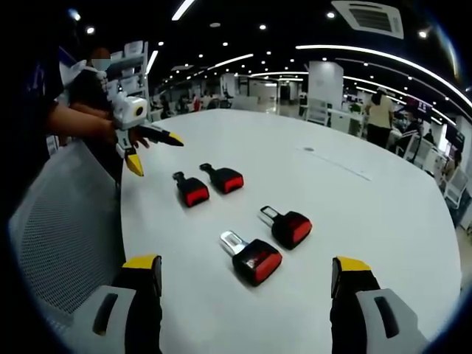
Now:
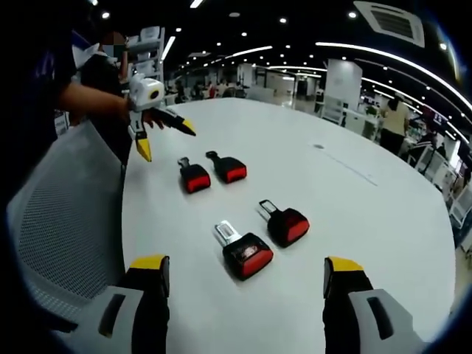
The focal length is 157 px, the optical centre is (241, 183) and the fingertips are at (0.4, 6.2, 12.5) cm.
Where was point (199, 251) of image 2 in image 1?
[205, 262]
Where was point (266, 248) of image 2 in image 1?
[275, 251]
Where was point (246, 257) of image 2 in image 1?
[257, 263]
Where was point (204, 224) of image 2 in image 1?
[208, 236]
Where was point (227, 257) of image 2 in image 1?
[237, 265]
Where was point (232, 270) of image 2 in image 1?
[244, 277]
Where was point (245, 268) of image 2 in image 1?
[257, 273]
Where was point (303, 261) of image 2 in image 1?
[310, 260]
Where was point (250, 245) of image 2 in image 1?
[259, 251]
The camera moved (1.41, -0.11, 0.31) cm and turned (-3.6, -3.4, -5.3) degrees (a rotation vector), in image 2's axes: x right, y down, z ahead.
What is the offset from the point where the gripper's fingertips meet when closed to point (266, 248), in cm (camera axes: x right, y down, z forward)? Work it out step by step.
In image 1: (275, 251)
Lens distortion: small
Corrected for the turn = (275, 251) rotated by (3.6, 3.4, 5.3) degrees = (278, 244)
Disparity in x = 278 - 266 = 12 px
Pixels from centre = 278 - 241 = 37 px
Depth = (focal length · move right - pixels from centre · move ahead) / disparity = (157 · 1.41 - 37 · 0.31) / 12 = (221.37 - 11.47) / 12 = 209.9 / 12 = 17.5 cm
Right of the camera ≈ 3.0 cm
Down from the camera ≈ 7.8 cm
Offset = (right, down, depth) - fingertips = (3.0, 7.8, 17.5) - (0.4, 6.2, 12.5) = (2.6, 1.6, 5.0) cm
Between the fingers? no
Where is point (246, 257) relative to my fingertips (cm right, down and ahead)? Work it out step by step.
In image 1: (257, 263)
Lens distortion: small
Corrected for the turn = (257, 263) rotated by (3.6, 3.4, 5.3) degrees = (259, 253)
Disparity in x = 259 - 246 = 13 px
Pixels from centre = 259 - 241 = 18 px
Depth = (focal length · move right - pixels from centre · move ahead) / disparity = (157 · 1.41 - 18 · 0.31) / 13 = (221.37 - 5.58) / 13 = 215.79 / 13 = 16.6 cm
Right of the camera ≈ 0.6 cm
Down from the camera ≈ 8.6 cm
Offset = (right, down, depth) - fingertips = (0.6, 8.6, 16.6) - (0.4, 6.2, 12.5) = (0.2, 2.4, 4.1) cm
Between the fingers? no
